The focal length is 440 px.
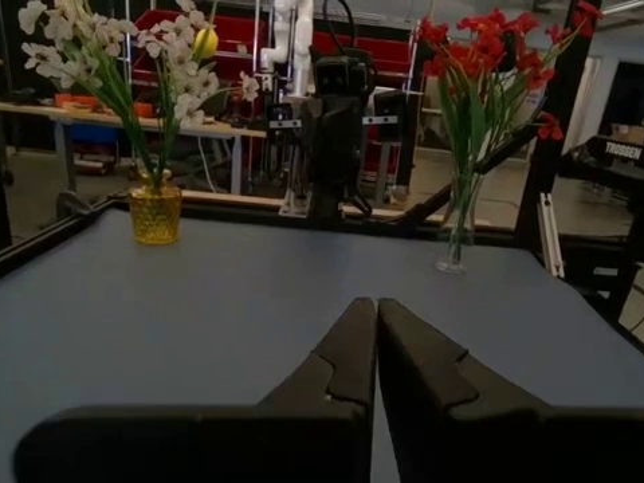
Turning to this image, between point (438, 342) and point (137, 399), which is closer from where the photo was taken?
point (438, 342)

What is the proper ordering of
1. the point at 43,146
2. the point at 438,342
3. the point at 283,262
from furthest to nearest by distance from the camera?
1. the point at 43,146
2. the point at 283,262
3. the point at 438,342

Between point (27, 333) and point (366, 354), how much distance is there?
0.44 meters

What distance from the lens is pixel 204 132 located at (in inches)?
108.07

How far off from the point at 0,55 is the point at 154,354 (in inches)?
164.53

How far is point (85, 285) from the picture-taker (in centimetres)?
50.1

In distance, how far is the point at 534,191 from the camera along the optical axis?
0.74 m

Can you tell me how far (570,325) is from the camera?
0.51m

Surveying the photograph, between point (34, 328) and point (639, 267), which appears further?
point (639, 267)

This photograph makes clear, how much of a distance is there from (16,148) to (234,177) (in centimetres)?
297.2

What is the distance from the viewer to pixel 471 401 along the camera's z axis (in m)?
0.06

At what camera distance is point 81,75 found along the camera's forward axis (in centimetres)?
52.3

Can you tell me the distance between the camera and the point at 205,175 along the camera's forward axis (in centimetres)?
343.3

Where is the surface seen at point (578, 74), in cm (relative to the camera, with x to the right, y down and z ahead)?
(40.4, -26.2, 66.2)

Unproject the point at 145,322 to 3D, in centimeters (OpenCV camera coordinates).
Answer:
(-17.5, 8.1, 43.8)

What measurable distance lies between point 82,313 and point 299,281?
0.24 m

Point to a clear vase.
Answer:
(455, 242)

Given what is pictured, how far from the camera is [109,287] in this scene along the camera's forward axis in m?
0.50
